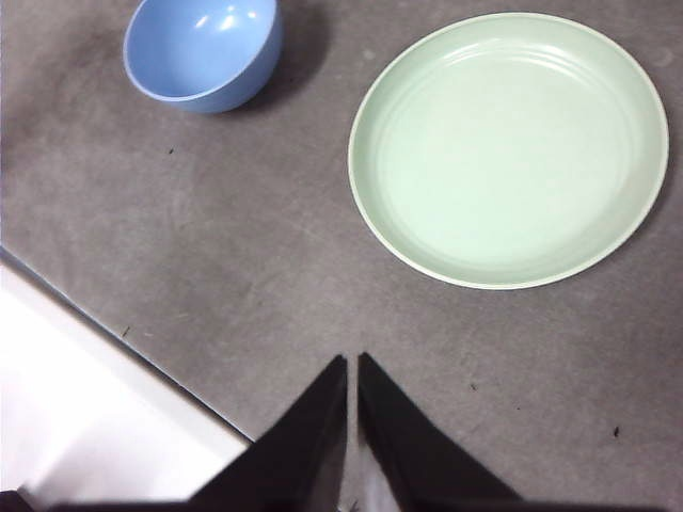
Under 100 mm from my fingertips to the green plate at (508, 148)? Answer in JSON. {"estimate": false}
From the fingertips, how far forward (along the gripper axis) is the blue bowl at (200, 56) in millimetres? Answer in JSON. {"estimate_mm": 365}
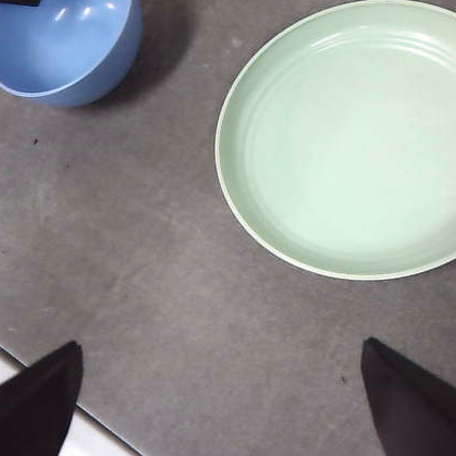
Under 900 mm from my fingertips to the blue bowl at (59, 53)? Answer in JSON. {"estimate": true}
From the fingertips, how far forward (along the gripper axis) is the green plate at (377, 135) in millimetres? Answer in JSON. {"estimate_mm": 241}
